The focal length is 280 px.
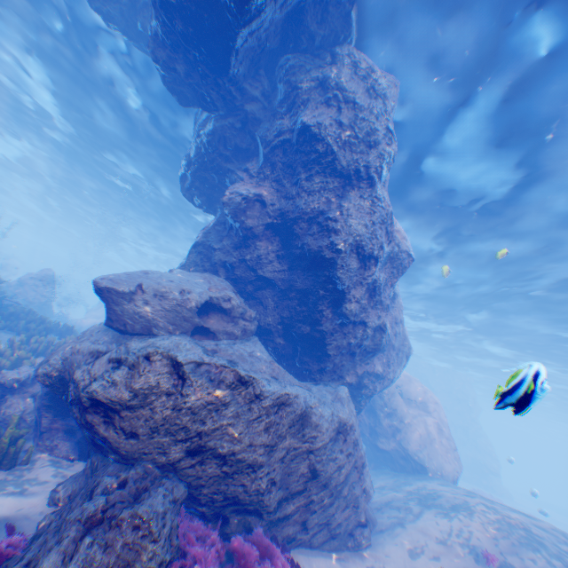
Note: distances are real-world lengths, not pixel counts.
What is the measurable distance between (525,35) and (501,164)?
4091 mm

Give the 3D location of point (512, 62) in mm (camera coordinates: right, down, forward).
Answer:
(5947, -5762, 7391)

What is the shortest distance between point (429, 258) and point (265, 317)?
12464 millimetres

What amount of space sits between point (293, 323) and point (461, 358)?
33641mm

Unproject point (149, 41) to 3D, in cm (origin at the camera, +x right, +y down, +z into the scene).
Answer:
(-346, -625, 731)

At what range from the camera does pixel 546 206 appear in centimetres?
1096

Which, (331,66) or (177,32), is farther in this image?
(331,66)

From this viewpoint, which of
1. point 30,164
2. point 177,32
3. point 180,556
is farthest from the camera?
point 30,164

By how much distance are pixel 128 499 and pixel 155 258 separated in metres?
41.1

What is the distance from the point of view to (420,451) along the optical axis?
44.4ft

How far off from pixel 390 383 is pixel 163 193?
19650 mm

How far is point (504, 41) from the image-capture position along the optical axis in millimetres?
7070

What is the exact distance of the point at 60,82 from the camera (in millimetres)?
14000

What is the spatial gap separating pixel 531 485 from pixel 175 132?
114m

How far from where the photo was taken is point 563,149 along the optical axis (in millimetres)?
8891

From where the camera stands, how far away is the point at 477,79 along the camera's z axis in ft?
26.2

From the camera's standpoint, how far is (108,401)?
458 centimetres

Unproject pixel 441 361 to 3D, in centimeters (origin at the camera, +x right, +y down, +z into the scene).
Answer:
(2153, 1061, 3881)

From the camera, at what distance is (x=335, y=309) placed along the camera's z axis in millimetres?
8039

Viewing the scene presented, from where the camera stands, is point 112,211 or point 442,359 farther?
point 442,359

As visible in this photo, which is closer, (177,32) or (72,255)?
(177,32)

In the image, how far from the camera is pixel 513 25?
22.2ft

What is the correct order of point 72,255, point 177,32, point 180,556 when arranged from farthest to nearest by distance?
point 72,255 → point 177,32 → point 180,556
